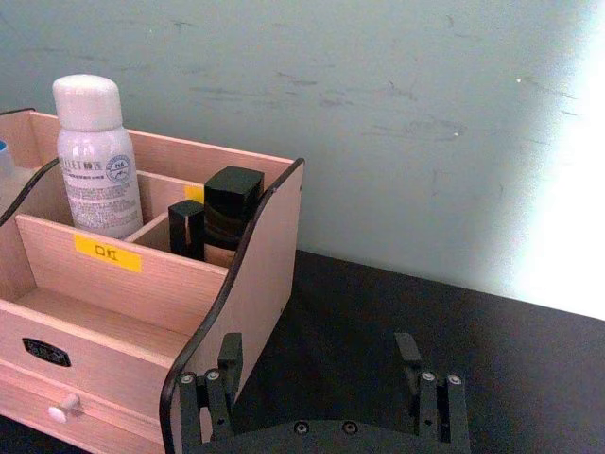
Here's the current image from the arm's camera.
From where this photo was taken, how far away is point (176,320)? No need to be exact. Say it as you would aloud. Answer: twenty-four centimetres
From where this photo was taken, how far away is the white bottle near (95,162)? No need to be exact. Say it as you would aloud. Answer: twenty-three centimetres
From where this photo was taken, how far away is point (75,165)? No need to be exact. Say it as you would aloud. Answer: twenty-three centimetres
